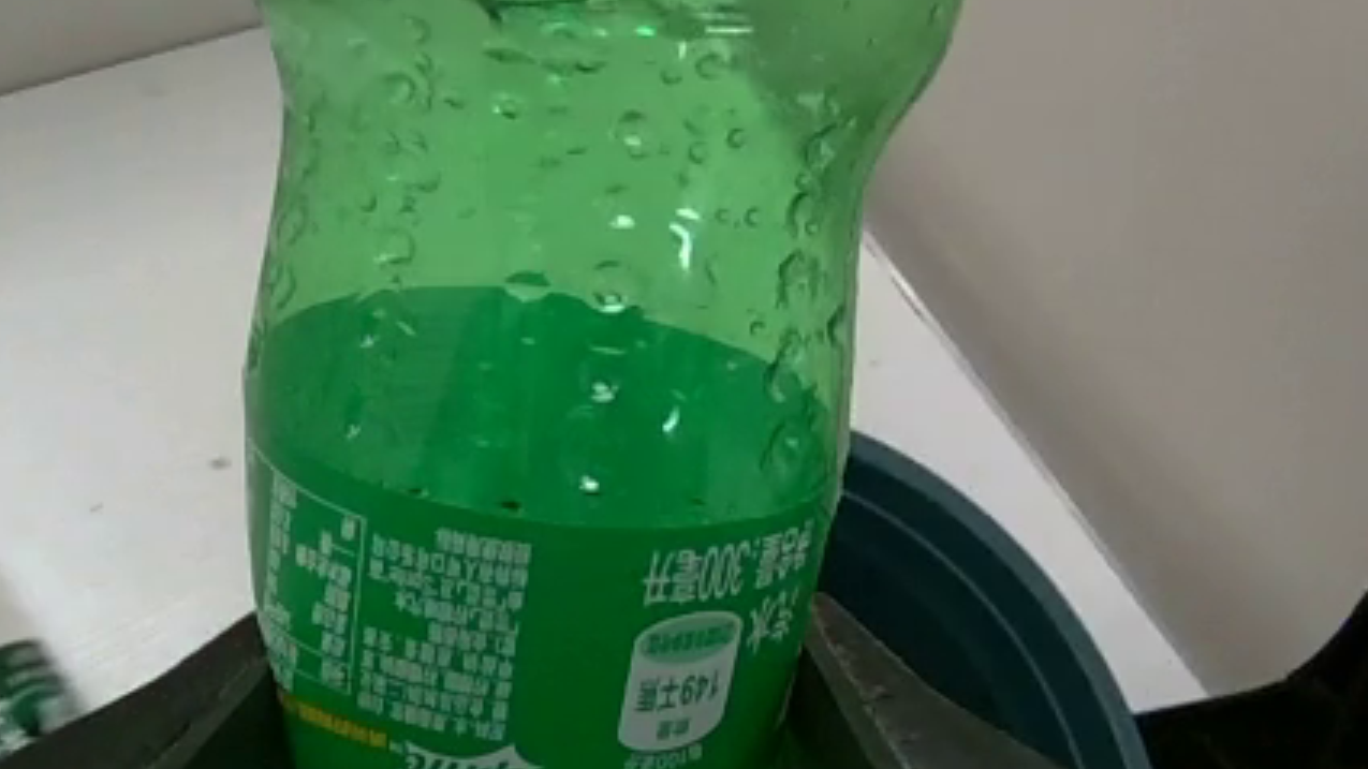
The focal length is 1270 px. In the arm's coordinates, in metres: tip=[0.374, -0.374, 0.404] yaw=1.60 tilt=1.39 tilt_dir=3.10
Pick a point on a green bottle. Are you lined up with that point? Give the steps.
Green bottle: at (568, 339)
Where the gripper would land if it went straight down: (561, 617)
Error right in the picture ≈ -0.017 m
Error up in the picture ≈ 0.000 m
Picture right, in the arm's axes = (cos(yaw), sin(yaw)) = (cos(1.60), sin(1.60)) = (-0.029, 1.000)
Picture up, in the arm's axes = (-sin(yaw), cos(yaw)) = (-1.000, -0.029)
Move = error right × picture right + error up × picture up = -0.017 × (-0.029, 1.000) + 0.000 × (-1.000, -0.029) = (0.000, -0.017) m
Target = tip + move = (0.374, -0.374) + (0.000, -0.017) = (0.374, -0.391) m
Distance to move = √(0.000² + (-0.017)²) = 0.017 m
Lined up (within 0.02 m)? 0.017 < 0.02, so yes
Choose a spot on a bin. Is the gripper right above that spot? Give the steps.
Bin: at (1018, 657)
Where the gripper would land if it went straight down: (561, 617)
Error right in the picture ≈ 0.197 m
Error up in the picture ≈ 0.076 m, after correcting for the viewing angle (in raw pixels, the point is below the landing spot)
Picture right, in the arm's axes = (cos(yaw), sin(yaw)) = (cos(1.60), sin(1.60)) = (-0.029, 1.000)
Picture up, in the arm's axes = (-sin(yaw), cos(yaw)) = (-1.000, -0.029)
Move = error right × picture right + error up × picture up = 0.197 × (-0.029, 1.000) + 0.076 × (-1.000, -0.029) = (-0.082, 0.195) m
Target = tip + move = (0.374, -0.374) + (-0.082, 0.195) = (0.292, -0.179) m
Distance to move = √((-0.082)² + 0.195²) = 0.212 m
Lined up (within 0.02 m)? 0.212 ≥ 0.02, so no
